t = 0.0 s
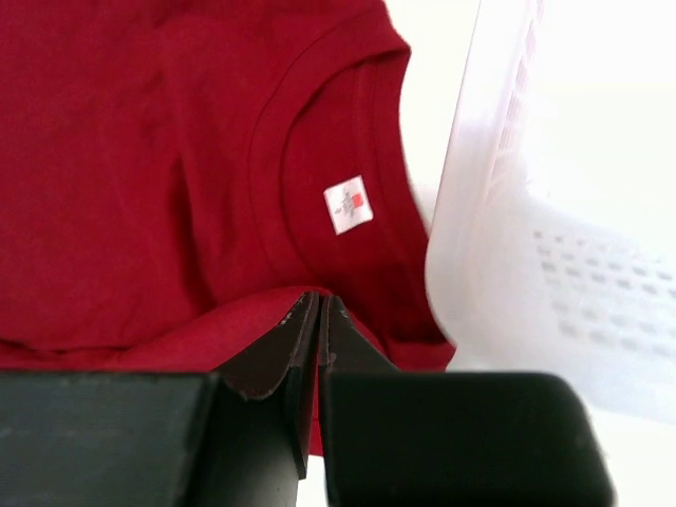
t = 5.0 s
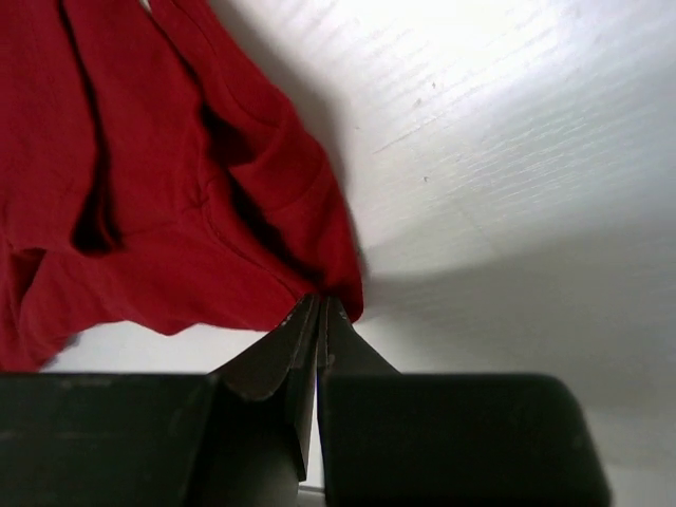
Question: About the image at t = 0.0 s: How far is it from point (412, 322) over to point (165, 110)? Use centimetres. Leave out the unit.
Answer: 19.7

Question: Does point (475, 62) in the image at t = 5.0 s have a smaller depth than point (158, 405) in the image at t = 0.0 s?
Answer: Nope

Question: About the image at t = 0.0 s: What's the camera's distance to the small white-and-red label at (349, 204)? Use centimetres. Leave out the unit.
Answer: 23.9

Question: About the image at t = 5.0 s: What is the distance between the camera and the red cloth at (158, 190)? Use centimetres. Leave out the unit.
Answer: 17.3

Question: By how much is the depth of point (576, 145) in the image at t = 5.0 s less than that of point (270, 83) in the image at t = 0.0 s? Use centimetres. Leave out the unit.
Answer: 12.7

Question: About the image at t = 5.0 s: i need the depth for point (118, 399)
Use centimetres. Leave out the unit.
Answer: 3.4

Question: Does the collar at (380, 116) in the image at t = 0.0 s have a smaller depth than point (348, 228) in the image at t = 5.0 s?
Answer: Nope

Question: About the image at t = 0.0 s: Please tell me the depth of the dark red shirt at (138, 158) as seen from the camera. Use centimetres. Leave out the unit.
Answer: 26.0

